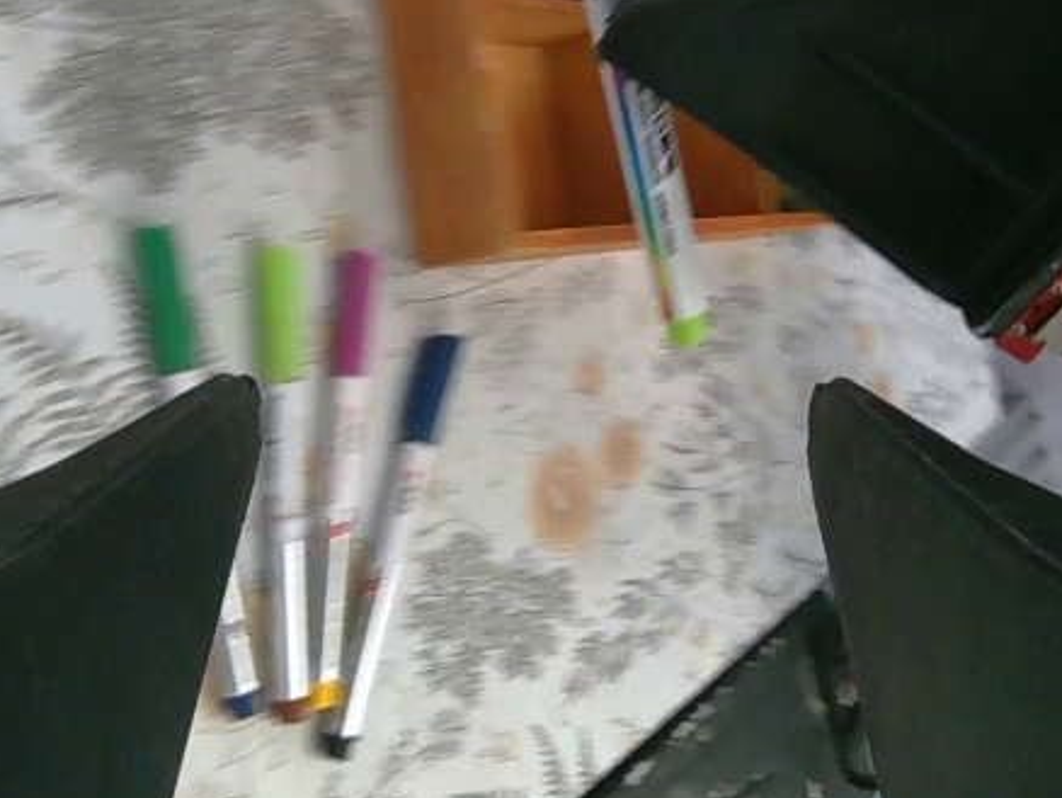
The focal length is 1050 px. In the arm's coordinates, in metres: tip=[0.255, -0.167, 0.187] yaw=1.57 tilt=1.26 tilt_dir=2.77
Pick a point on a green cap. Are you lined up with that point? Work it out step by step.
Green cap: at (282, 318)
Spot straight below the gripper: (15, 433)
Error right in the picture ≈ 0.070 m
Error up in the picture ≈ 0.038 m
Picture right, in the arm's axes = (cos(yaw), sin(yaw)) = (cos(1.57), sin(1.57)) = (0.001, 1.000)
Picture up, in the arm's axes = (-sin(yaw), cos(yaw)) = (-1.000, 0.001)
Move = error right × picture right + error up × picture up = 0.070 × (0.001, 1.000) + 0.038 × (-1.000, 0.001) = (-0.038, 0.070) m
Target = tip + move = (0.255, -0.167) + (-0.038, 0.070) = (0.217, -0.097) m
Length of the move = √((-0.038)² + 0.070²) = 0.080 m
Lined up (within 0.02 m)? 0.080 ≥ 0.02, so no
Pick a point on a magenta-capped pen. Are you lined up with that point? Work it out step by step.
Magenta-capped pen: at (352, 265)
Spot straight below the gripper: (15, 433)
Error right in the picture ≈ 0.098 m
Error up in the picture ≈ 0.059 m
Picture right, in the arm's axes = (cos(yaw), sin(yaw)) = (cos(1.57), sin(1.57)) = (0.001, 1.000)
Picture up, in the arm's axes = (-sin(yaw), cos(yaw)) = (-1.000, 0.001)
Move = error right × picture right + error up × picture up = 0.098 × (0.001, 1.000) + 0.059 × (-1.000, 0.001) = (-0.059, 0.098) m
Target = tip + move = (0.255, -0.167) + (-0.059, 0.098) = (0.196, -0.069) m
Length of the move = √((-0.059)² + 0.098²) = 0.114 m
Lined up (within 0.02 m)? 0.114 ≥ 0.02, so no
